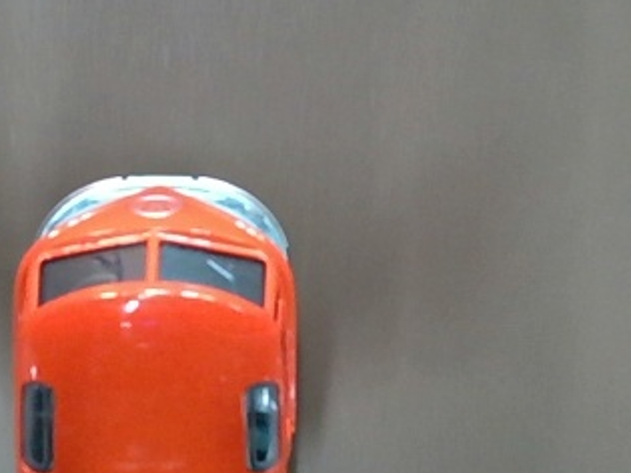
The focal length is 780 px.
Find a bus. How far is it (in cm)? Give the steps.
Pixel: (155, 291)
Edges: (17, 438), (293, 438)
Span in the image = 293 − 17 = 276 px
Actual span ≈ 4.3 cm
Distance = focal length × actual span / span in the image = 780 × 4.3 / 276 = 12.2 cm
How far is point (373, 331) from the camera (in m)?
0.17
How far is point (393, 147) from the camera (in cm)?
16.0
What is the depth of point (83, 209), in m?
0.14
